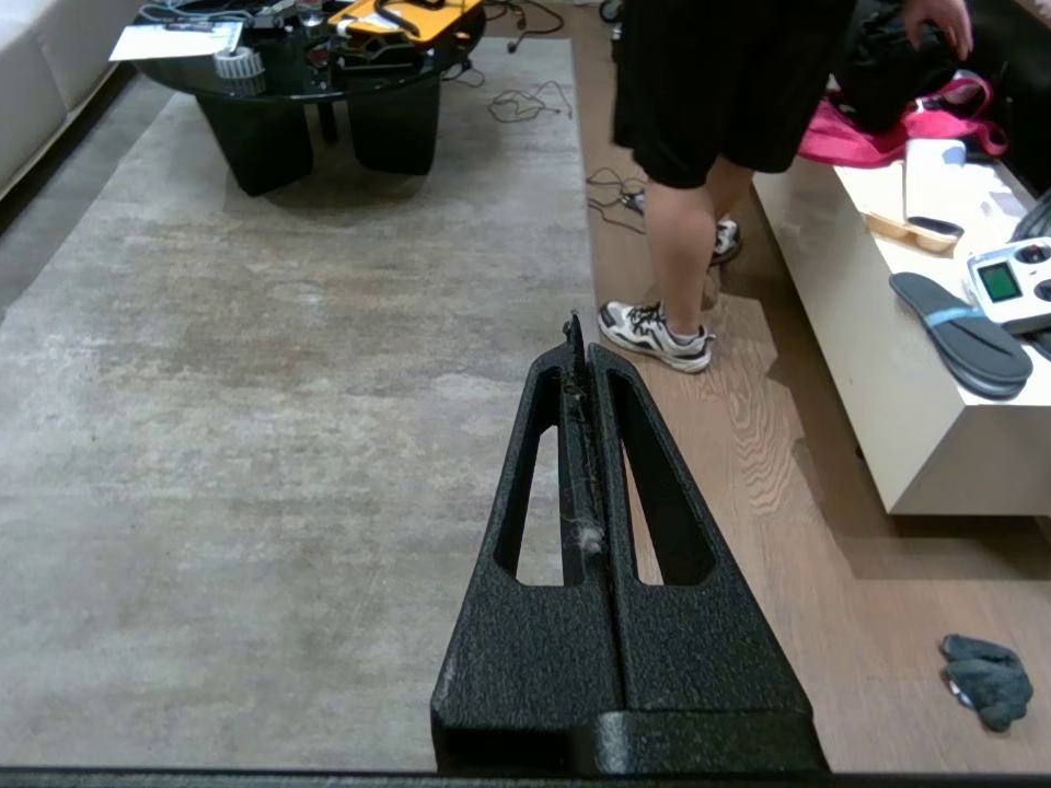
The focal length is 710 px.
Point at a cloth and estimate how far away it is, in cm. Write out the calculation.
Position in the image: (989, 682)
Opposite edges: (958, 702), (1011, 649)
Size in the image = sqrt((1011 - 958)^2 + (702 - 649)^2) = 75 px
Actual size: about 11.8 cm
Depth = focal length * actual size / size in the image = 710 * 11.8 / 75 = 111.7 cm
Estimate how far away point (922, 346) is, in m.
1.14
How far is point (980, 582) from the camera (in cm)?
127.8
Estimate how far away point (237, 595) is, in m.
1.23
